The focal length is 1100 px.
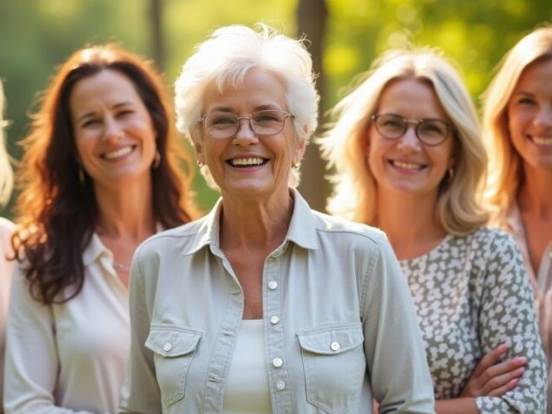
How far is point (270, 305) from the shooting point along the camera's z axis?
3.51 meters

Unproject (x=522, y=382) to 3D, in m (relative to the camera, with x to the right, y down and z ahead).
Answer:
(0.87, 0.62, 3.93)

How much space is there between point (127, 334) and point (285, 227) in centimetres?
106

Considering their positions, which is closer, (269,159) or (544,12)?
(269,159)

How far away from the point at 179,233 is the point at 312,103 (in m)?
0.64

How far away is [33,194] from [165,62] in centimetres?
1586

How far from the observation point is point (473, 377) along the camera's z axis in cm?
401

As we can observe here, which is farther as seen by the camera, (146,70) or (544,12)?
(544,12)

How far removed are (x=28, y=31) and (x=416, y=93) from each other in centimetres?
3420

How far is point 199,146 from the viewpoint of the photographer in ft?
11.9

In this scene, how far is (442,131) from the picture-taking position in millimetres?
4372

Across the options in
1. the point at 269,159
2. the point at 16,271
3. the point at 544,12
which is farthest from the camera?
the point at 544,12

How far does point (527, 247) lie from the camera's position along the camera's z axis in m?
4.78

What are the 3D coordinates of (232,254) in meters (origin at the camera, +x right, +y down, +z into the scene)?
(-0.15, 0.16, 3.66)

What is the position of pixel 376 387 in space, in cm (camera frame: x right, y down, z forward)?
(32, 58, 354)

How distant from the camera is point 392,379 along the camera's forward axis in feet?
11.5

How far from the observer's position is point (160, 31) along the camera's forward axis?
20.1m

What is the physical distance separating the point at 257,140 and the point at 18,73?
31.9 meters

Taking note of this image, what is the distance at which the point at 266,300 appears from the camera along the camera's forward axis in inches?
139

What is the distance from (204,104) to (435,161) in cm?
120

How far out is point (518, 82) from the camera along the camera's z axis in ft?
15.9

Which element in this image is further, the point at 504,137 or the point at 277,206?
the point at 504,137

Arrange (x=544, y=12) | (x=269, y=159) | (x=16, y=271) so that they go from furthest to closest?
(x=544, y=12) > (x=16, y=271) > (x=269, y=159)
